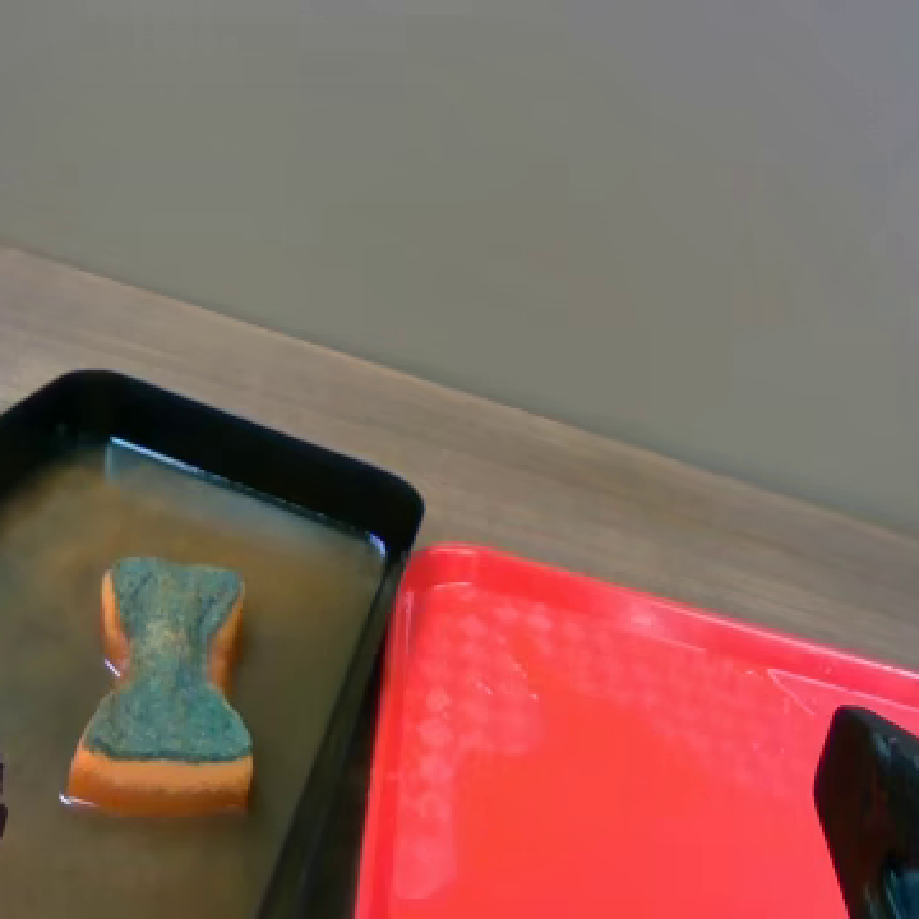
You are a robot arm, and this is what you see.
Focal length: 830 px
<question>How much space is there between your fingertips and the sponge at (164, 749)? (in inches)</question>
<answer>7.0 in</answer>
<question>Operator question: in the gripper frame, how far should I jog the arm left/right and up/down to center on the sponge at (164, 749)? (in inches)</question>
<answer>2.9 in left, then 4.6 in down</answer>
